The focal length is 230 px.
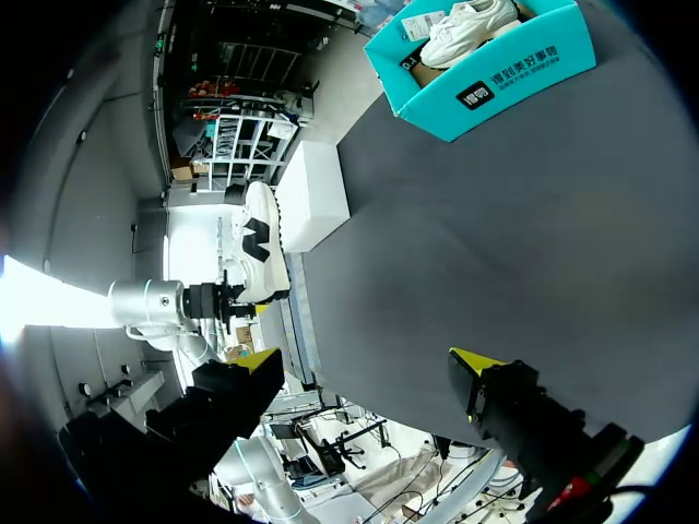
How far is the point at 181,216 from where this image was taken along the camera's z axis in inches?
142.85

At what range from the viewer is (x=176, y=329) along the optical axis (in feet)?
1.092

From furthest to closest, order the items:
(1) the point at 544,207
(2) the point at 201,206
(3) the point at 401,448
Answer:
(2) the point at 201,206
(3) the point at 401,448
(1) the point at 544,207

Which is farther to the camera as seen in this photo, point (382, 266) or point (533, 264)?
point (382, 266)

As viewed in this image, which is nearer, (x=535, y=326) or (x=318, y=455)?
(x=535, y=326)

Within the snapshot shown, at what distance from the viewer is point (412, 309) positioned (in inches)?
21.23

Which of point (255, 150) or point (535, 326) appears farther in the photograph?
point (255, 150)

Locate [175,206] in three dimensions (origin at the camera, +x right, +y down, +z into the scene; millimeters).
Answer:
(-4113, -1336, 3541)

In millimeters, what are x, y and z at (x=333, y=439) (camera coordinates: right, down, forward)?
(-533, 2815, 2991)

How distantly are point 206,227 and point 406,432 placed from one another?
16.082 feet

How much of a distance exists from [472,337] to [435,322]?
0.322 feet

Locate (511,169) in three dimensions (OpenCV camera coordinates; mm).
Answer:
(253, -172, 312)

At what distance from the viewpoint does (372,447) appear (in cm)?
211.0

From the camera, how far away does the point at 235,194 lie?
12.887 feet

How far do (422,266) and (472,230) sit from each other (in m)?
0.149

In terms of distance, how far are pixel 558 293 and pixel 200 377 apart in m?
0.420

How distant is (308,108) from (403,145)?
316.4cm

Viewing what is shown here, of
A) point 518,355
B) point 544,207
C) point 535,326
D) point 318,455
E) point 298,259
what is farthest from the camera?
point 318,455

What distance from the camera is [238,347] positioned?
381.5cm

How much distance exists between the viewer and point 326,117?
2.443 m

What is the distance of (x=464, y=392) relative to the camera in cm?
8.4

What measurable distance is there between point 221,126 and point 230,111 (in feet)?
1.002

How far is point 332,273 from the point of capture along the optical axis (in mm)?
851
